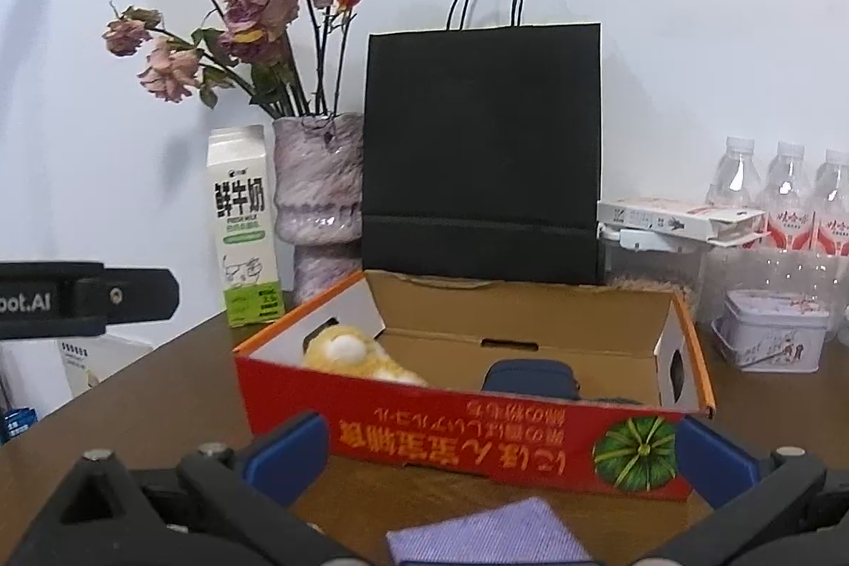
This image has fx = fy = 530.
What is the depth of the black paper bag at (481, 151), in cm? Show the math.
Physical size: about 25.6 cm
Endpoints: (479, 277), (484, 29)
Size in pixels = sqrt((484 - 479)^2 + (277 - 29)^2) = 248 px
Depth = focal length * physical size / size in pixels = 530 * 25.6 / 248 = 54.7 cm
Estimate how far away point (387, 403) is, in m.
0.328
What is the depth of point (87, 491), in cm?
6.4
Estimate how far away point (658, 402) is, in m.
0.436
